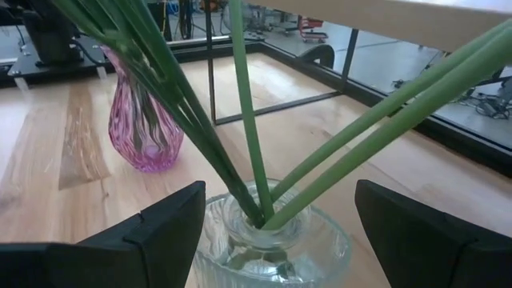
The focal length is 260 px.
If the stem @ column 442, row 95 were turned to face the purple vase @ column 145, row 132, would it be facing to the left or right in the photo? Left.
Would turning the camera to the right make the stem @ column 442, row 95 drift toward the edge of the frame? No.
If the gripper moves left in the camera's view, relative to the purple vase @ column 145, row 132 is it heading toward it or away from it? Toward it.
